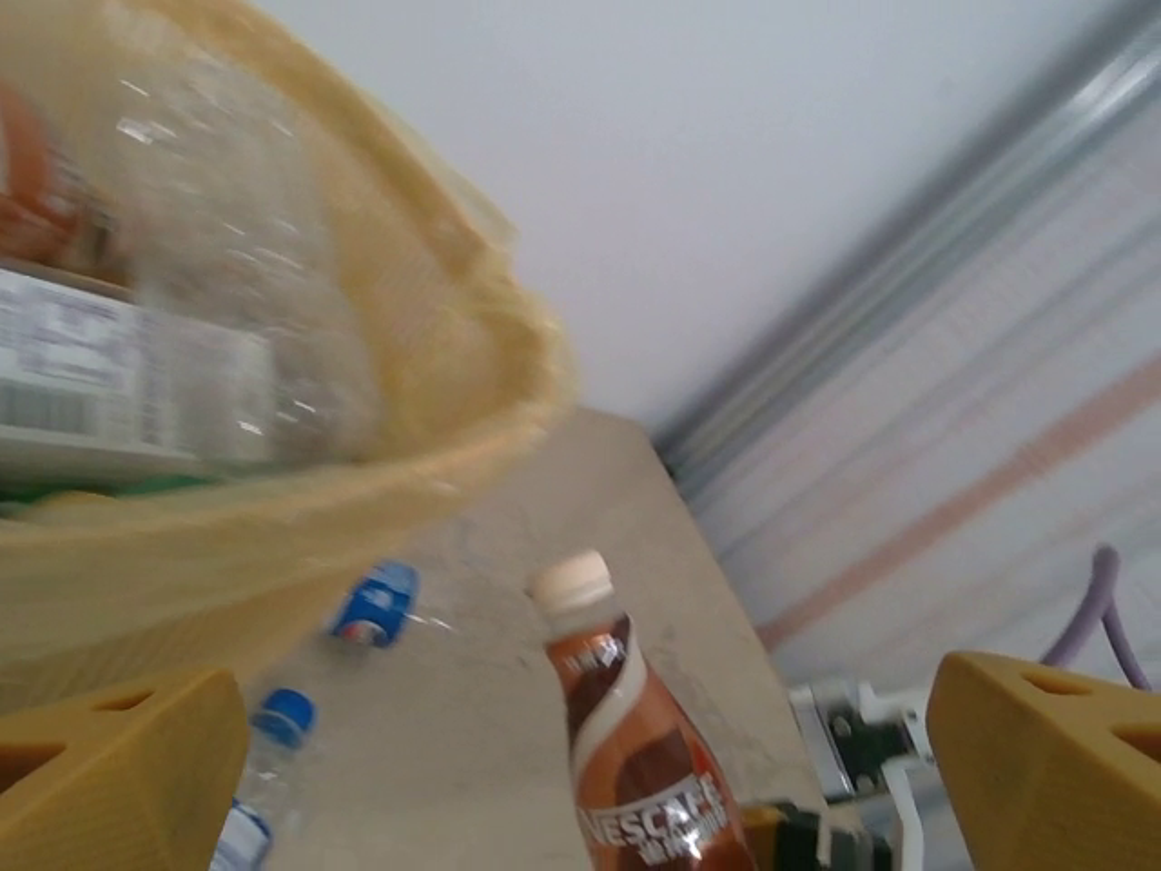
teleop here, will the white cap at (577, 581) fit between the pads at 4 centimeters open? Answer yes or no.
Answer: yes
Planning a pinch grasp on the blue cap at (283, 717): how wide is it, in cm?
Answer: 2.9 centimeters
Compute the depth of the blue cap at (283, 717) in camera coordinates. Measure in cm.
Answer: 37.9 centimeters
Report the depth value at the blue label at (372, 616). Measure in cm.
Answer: 44.5 centimeters
